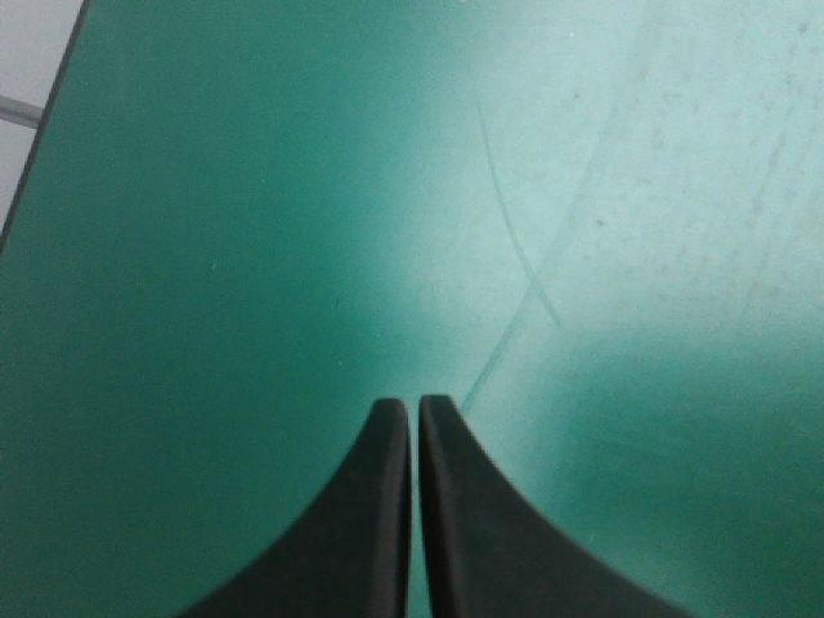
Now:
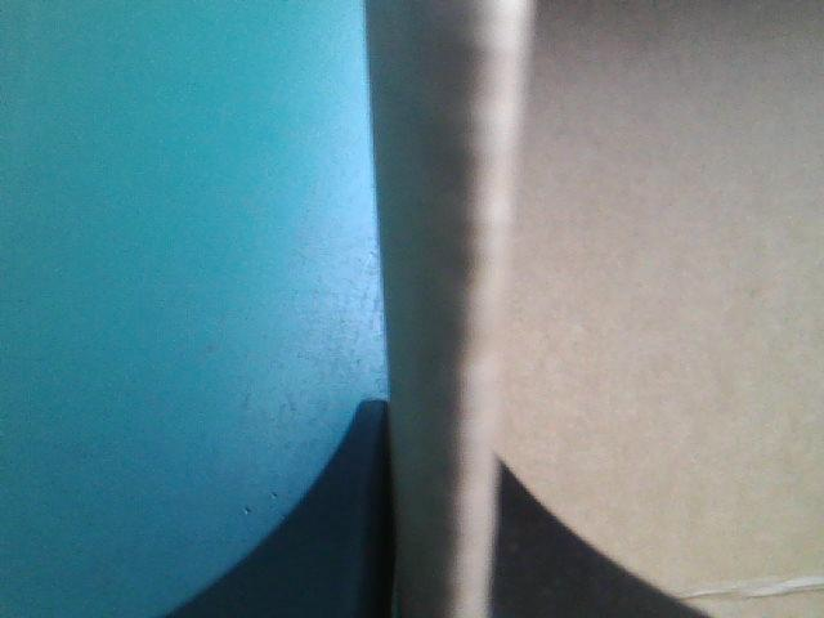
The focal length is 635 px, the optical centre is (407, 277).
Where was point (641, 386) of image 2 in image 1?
out of view
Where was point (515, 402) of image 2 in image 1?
out of view
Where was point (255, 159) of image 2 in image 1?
out of view
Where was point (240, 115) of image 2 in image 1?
out of view
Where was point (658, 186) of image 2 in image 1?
out of view
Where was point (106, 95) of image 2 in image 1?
out of view
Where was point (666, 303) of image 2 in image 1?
out of view
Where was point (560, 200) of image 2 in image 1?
out of view
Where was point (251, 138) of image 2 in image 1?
out of view
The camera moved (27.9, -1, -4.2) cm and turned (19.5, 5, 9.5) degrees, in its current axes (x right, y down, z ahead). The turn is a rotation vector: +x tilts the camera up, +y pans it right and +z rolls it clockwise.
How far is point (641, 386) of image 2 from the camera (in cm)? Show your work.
Match in image 1: out of view, so can't triangulate
Estimated depth ≈ 34.8 cm
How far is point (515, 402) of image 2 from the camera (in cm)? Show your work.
Match in image 1: out of view, so can't triangulate
Estimated depth ≈ 33.5 cm
